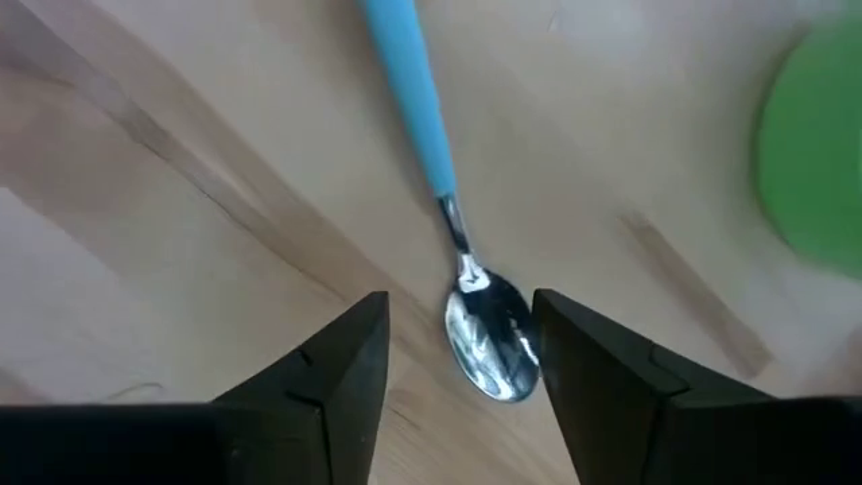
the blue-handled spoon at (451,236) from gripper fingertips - 47 mm
